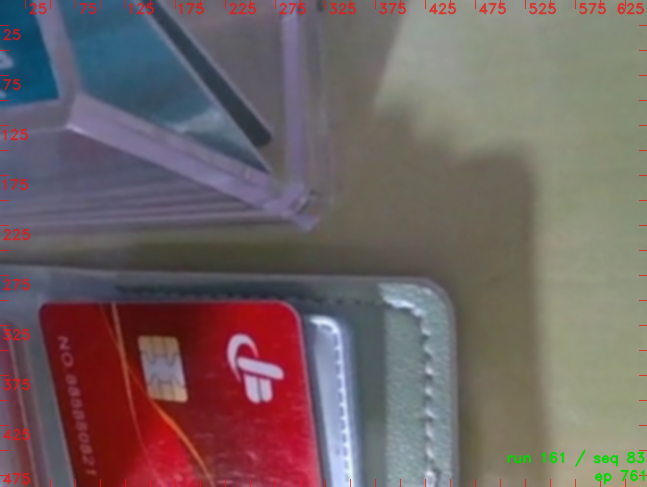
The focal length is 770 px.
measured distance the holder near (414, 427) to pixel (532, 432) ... 0.015 meters
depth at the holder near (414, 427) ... 0.105 meters
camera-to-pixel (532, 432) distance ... 0.102 meters
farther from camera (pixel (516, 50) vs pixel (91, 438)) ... Pixel (91, 438)
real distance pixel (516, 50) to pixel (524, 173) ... 0.014 meters
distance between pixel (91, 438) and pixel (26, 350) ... 0.021 meters
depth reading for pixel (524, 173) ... 0.098 meters
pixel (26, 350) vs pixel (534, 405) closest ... Pixel (534, 405)
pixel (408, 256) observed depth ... 0.106 meters
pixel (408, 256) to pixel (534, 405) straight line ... 0.026 meters
